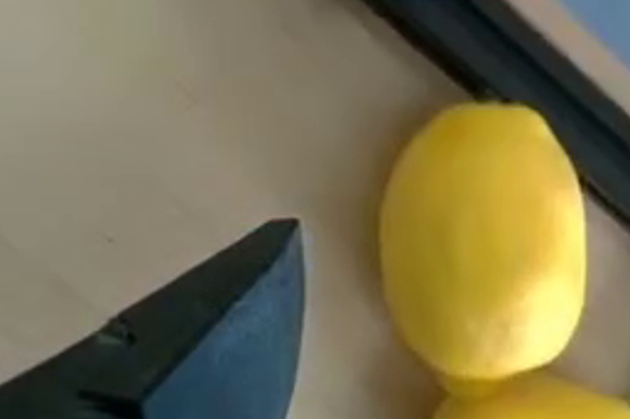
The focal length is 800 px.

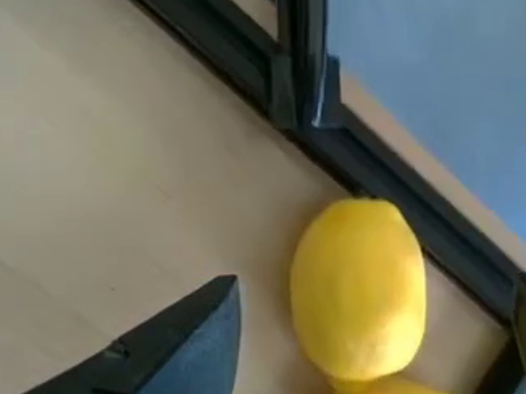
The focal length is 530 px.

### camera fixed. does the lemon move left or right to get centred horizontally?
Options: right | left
left

